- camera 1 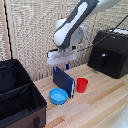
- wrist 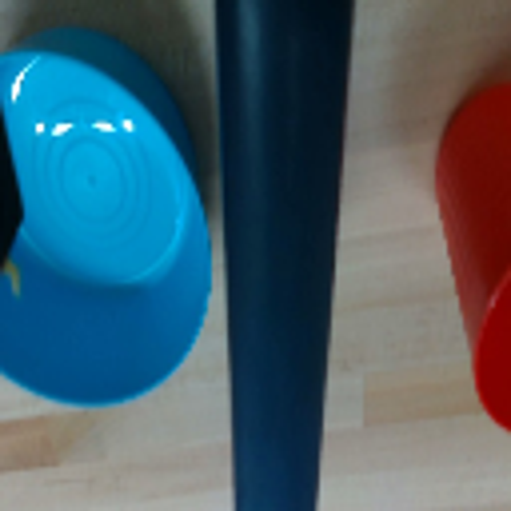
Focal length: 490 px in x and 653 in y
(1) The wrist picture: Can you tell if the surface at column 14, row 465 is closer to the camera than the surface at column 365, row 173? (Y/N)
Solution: N.
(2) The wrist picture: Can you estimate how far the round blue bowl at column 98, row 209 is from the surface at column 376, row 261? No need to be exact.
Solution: About 14 cm.
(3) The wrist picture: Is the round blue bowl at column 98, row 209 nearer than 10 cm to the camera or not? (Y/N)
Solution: N.
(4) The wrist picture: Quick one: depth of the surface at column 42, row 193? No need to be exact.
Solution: About 23 cm.
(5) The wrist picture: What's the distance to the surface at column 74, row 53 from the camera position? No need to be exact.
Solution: About 17 cm.
